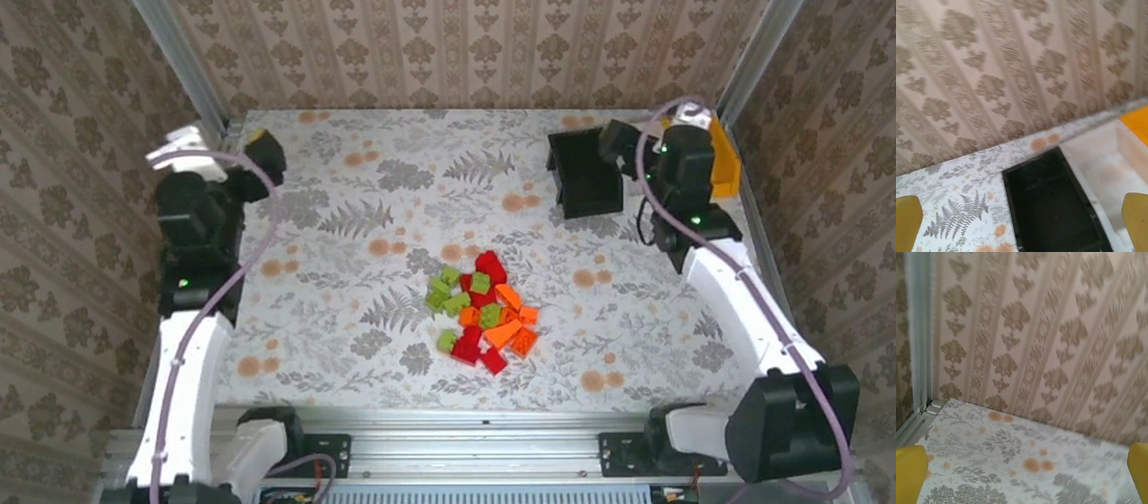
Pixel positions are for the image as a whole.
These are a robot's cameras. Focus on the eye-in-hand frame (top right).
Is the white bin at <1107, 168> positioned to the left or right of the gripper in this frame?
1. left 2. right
2
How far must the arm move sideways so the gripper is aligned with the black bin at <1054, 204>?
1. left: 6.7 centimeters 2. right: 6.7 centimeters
2
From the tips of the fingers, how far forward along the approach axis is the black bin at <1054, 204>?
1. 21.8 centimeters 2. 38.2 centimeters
1
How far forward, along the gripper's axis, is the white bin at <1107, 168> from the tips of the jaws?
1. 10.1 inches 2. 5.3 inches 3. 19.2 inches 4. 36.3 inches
1
